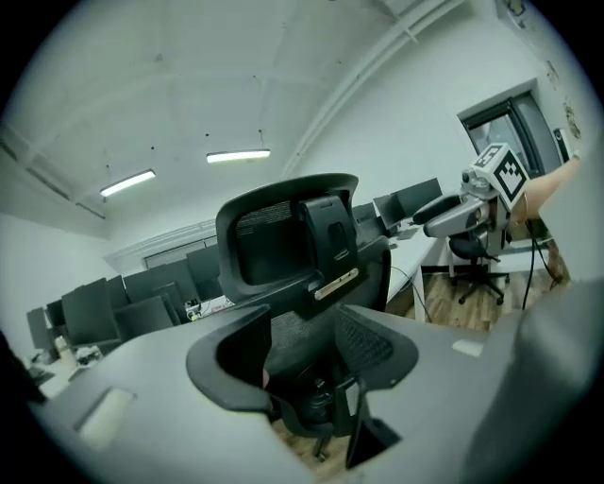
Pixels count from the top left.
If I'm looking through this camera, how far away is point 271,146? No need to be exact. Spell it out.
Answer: Two hundred eighty-four centimetres
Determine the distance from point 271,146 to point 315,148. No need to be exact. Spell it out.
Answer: One hundred centimetres
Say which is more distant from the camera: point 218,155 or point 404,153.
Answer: Point 218,155
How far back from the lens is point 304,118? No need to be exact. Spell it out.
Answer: Two hundred thirty centimetres
